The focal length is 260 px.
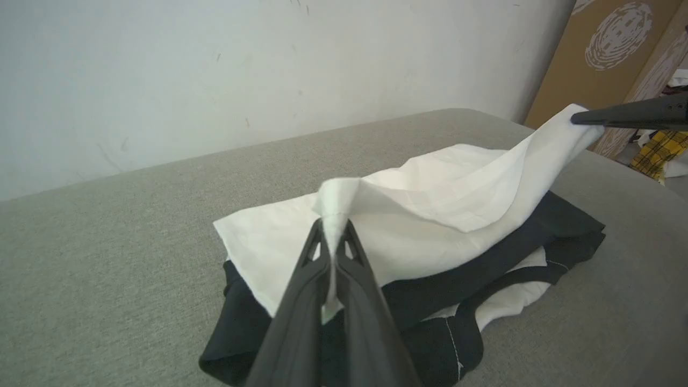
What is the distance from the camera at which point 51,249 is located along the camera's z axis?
24.2 centimetres

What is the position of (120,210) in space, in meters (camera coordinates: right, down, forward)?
(-0.246, 0.026, 0.290)

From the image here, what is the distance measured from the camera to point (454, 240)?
20.8 cm

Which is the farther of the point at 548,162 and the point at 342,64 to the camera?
the point at 342,64

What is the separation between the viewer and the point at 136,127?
0.48 meters

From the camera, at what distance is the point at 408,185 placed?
0.31 meters

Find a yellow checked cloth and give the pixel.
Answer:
[658,153]

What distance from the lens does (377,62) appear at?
25.32 inches

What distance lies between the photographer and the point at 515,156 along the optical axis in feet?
0.85

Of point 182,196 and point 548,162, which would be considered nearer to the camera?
point 548,162

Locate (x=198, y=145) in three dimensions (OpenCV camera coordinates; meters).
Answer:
(-0.297, -0.085, 0.546)

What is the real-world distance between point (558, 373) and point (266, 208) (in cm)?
27.0

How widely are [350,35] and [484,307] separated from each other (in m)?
0.57

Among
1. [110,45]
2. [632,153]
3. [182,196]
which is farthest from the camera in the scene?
[632,153]

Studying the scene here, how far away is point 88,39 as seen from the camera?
1.257 ft

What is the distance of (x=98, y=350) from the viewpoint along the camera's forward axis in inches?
6.71

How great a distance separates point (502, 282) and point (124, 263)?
32.2 centimetres

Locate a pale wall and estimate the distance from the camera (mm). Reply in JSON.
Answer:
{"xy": [215, 70], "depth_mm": 489}

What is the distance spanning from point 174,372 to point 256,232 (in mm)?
107
